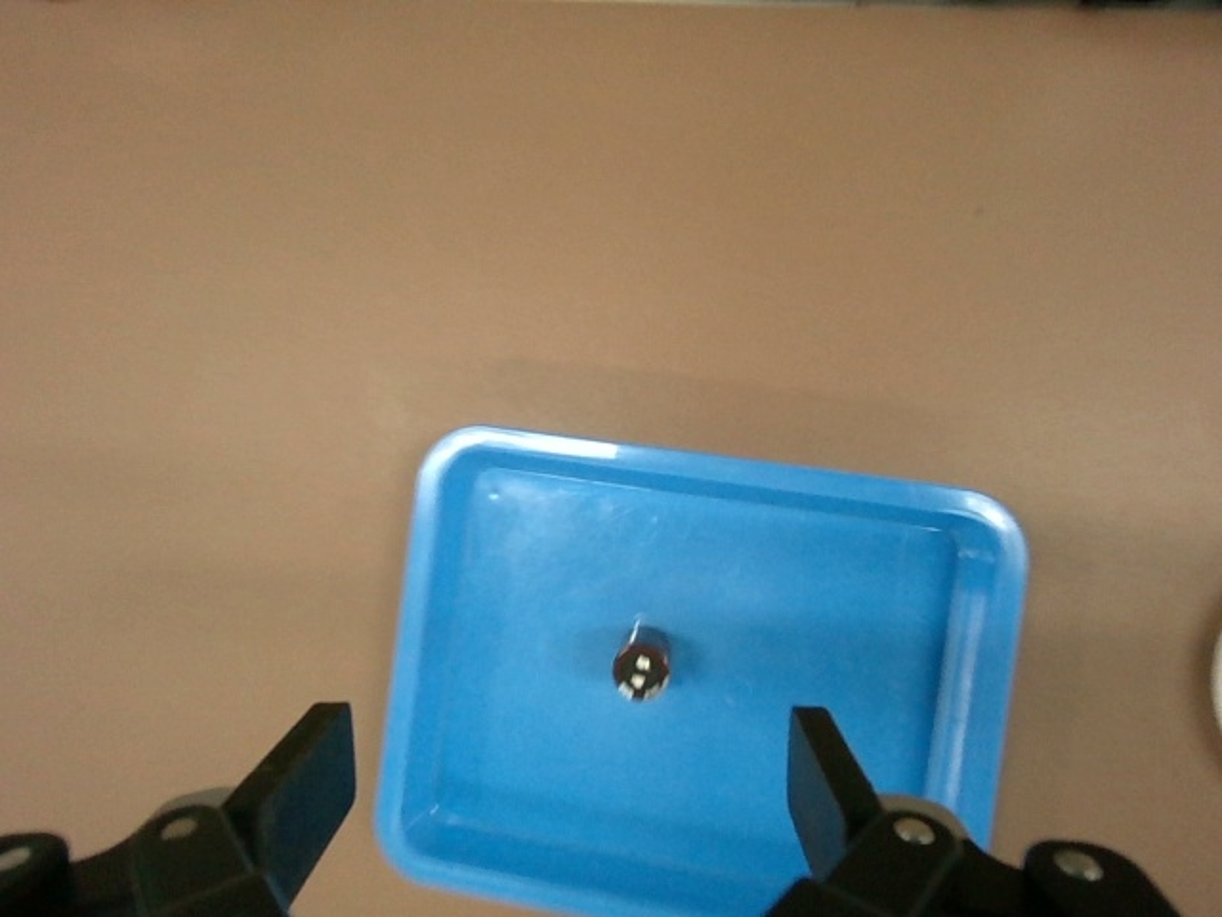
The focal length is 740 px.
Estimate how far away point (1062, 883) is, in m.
0.09
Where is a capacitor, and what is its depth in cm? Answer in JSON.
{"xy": [642, 669], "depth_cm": 39.0}
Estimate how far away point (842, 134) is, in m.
0.42
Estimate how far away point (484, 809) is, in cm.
44.5
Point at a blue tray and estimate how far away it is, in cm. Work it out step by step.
Pixel: (495, 574)
Endpoints: (396, 653), (1002, 731)
Size in the image = √((1002 − 396)² + (731 − 653)²) = 611 px
Actual size ≈ 33.6 cm
Distance = focal length × actual size ÷ size in the image = 740 × 33.6 ÷ 611 = 40.7 cm
